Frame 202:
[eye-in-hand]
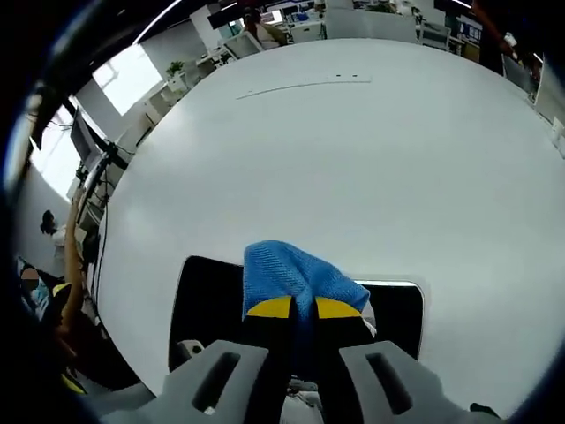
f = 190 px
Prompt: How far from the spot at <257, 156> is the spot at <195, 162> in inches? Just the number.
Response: 5.0

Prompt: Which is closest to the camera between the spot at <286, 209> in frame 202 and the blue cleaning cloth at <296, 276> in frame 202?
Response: blue cleaning cloth at <296, 276> in frame 202

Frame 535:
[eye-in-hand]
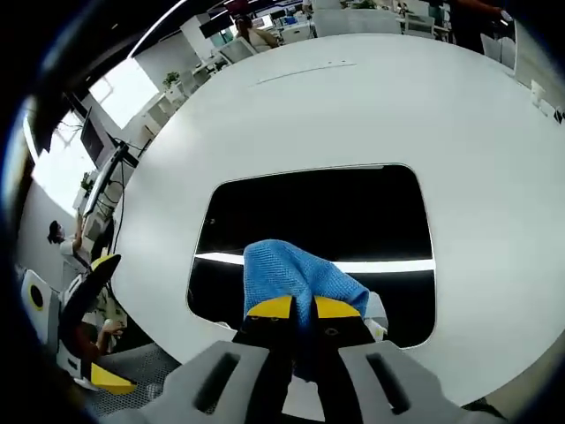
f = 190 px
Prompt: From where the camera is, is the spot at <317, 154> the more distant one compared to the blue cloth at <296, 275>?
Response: yes

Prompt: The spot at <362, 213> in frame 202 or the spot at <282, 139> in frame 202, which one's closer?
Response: spot at <362, 213> in frame 202

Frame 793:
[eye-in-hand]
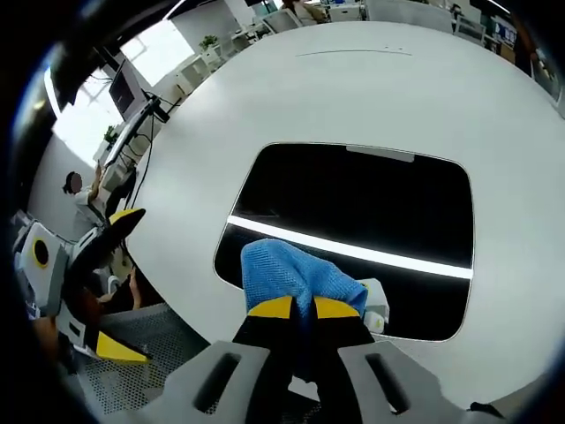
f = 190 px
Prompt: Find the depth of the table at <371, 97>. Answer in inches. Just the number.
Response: 8.1

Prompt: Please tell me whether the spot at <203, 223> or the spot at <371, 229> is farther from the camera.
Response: spot at <203, 223>

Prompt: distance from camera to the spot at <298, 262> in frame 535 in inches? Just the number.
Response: 4.5

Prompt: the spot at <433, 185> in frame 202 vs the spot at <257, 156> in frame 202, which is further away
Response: spot at <257, 156> in frame 202

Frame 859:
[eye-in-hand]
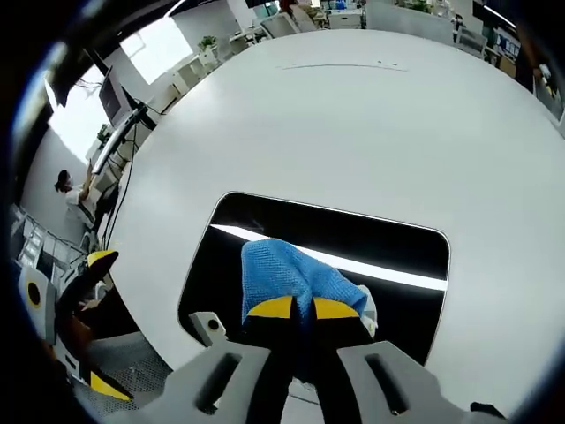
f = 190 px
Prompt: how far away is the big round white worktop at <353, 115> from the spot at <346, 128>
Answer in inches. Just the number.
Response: 1.3

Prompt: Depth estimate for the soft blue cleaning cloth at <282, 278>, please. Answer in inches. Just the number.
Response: 4.3

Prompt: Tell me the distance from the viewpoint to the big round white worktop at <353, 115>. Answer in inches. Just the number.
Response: 8.4

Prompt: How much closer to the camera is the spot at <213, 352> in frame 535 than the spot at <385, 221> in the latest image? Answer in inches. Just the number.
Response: 3.5

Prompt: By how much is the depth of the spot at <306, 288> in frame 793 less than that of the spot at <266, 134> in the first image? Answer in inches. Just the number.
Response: 5.8

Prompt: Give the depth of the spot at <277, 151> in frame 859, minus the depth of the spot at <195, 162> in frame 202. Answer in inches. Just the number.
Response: -2.4

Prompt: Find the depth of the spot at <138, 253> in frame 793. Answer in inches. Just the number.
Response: 9.7

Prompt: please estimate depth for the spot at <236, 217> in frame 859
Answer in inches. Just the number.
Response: 7.2

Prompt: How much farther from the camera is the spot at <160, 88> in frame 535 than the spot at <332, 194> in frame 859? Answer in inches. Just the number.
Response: 105.0

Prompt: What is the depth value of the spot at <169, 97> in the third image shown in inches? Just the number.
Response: 118.1

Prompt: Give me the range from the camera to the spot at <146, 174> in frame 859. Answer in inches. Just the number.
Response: 12.9

